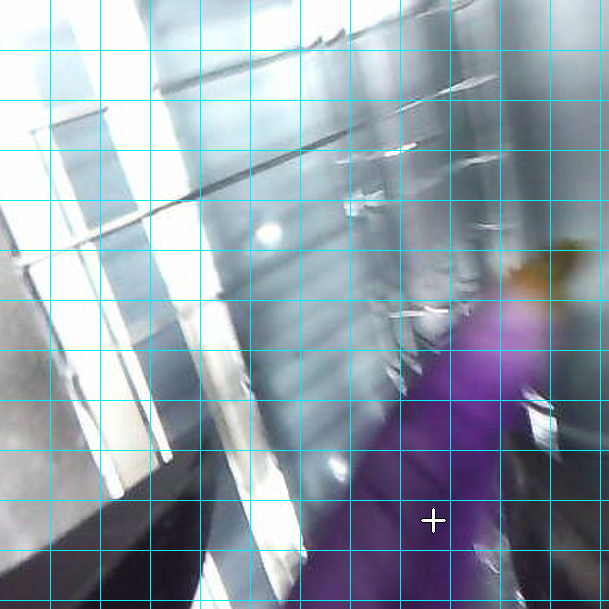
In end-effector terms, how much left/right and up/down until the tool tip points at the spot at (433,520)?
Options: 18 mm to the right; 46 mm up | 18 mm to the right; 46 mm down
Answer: 18 mm to the right; 46 mm down
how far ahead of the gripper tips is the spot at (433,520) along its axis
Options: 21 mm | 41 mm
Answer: 41 mm
